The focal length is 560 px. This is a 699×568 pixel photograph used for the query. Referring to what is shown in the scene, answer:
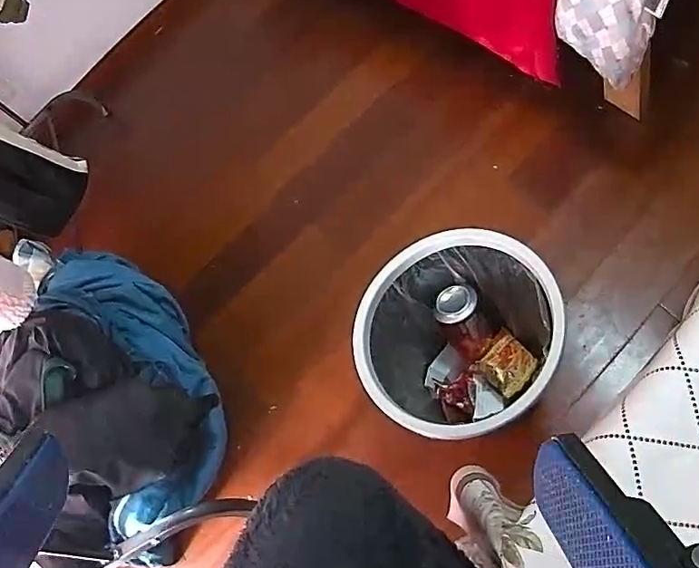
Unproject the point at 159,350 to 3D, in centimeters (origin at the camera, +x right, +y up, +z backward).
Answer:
(-32.9, -11.6, -93.3)

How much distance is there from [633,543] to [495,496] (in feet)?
1.453

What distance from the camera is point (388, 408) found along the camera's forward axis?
62.4 cm

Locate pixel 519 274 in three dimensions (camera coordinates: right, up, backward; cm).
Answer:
(20.7, 1.1, -66.5)

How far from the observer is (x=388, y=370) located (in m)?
0.712

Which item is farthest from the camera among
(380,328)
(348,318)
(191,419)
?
(348,318)

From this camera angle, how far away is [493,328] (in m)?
0.797

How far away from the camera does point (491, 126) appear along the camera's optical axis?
41.36 inches

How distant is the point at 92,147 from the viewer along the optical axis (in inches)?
61.77

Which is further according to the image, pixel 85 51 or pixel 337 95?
pixel 85 51

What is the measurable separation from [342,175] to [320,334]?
343 mm

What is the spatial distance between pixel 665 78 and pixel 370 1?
0.777 metres

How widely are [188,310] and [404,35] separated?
80.9 centimetres

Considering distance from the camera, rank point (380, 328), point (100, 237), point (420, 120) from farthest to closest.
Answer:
point (100, 237), point (420, 120), point (380, 328)

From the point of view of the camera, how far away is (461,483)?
1.802ft

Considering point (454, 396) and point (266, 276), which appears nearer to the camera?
point (454, 396)

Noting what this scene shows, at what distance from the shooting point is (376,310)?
697mm

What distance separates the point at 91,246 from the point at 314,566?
123.3 centimetres

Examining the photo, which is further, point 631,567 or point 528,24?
point 528,24

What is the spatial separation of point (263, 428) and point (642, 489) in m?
0.738

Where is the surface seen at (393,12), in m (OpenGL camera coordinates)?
(0.120, 0.680, -1.292)

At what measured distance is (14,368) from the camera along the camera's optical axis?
0.824m

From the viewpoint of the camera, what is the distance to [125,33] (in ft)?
5.568
